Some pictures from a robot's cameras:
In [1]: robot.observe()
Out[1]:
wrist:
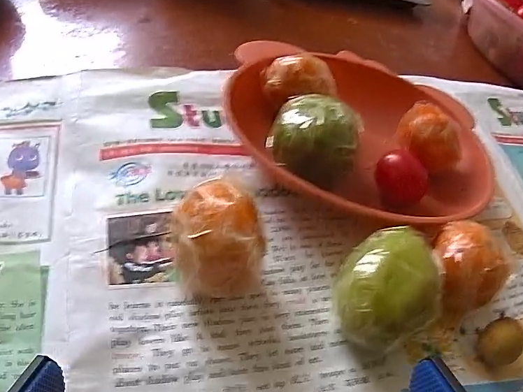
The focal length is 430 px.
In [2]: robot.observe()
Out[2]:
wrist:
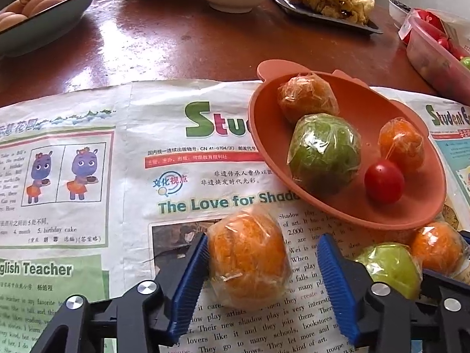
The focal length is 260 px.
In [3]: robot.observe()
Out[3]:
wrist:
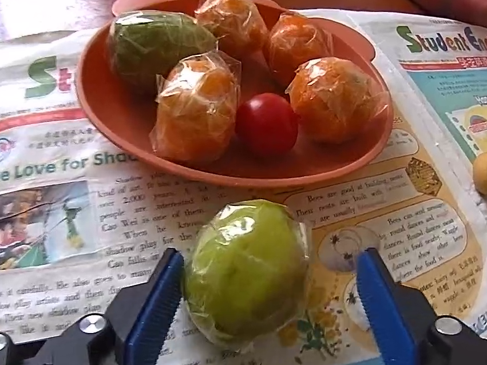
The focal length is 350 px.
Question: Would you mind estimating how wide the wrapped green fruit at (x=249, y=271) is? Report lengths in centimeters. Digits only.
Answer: 3.8

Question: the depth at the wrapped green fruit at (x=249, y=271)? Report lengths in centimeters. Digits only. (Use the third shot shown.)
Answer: 9.8

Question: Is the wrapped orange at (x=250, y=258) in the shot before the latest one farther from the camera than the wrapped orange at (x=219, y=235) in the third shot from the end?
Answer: no

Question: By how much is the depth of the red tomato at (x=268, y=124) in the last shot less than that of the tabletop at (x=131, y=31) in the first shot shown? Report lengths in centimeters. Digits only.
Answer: 14.5

